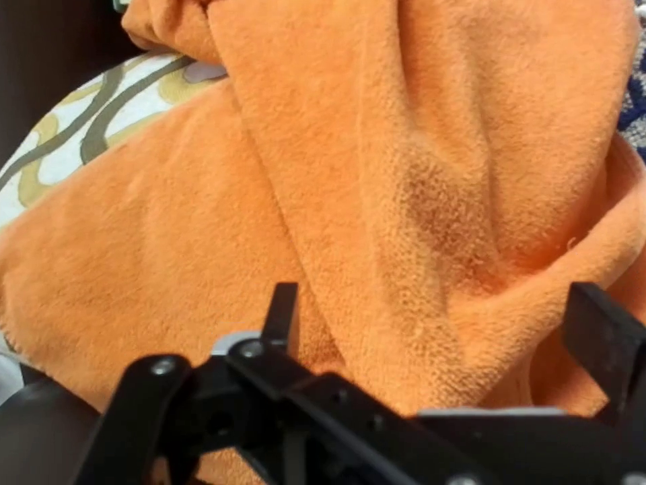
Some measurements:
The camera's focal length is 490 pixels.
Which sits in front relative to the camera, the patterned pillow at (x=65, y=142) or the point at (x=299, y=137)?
The point at (x=299, y=137).

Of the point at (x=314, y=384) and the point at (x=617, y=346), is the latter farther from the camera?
Yes.

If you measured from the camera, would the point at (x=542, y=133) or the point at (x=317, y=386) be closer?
The point at (x=317, y=386).

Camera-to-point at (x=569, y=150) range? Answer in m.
0.24 meters.

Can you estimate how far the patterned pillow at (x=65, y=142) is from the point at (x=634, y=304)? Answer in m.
0.39 meters.

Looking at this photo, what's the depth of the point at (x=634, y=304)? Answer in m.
0.26 meters.

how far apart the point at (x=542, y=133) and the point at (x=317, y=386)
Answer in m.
0.20 meters.

